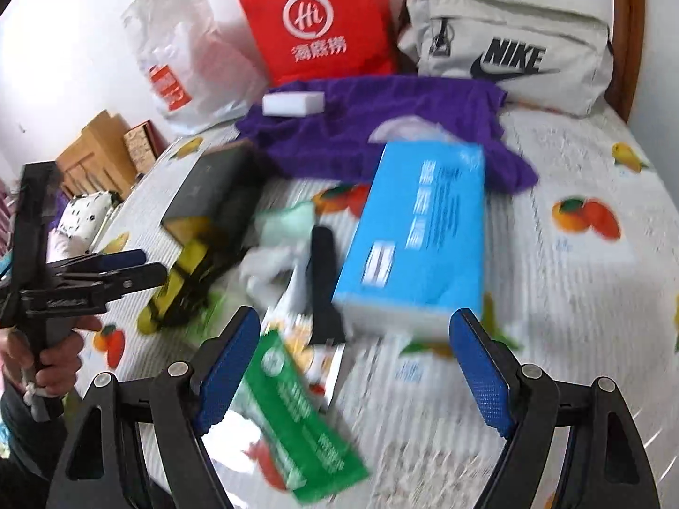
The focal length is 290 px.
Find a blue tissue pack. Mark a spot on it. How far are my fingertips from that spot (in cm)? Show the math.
Where the fingertips would meet: pixel (357, 314), depth ≈ 12.9 cm
Blue tissue pack: pixel (415, 259), depth ≈ 16.7 cm
Ahead = object depth − fingertip depth = 16.7 − 12.9 = 3.8 cm
Right of the fingertips ≈ 3.4 cm
Down from the fingertips ≈ -2.2 cm
Total distance = √(ahead² + right² + down²) = √(3.8² + 3.4² + (-2.2)²) = 5.6 cm
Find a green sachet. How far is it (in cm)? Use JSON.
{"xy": [316, 464], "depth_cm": 14.2}
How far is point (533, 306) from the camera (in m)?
0.184
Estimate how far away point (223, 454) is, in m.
0.156
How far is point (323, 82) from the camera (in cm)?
43.7
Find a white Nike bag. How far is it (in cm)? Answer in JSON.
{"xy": [550, 58], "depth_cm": 28.2}
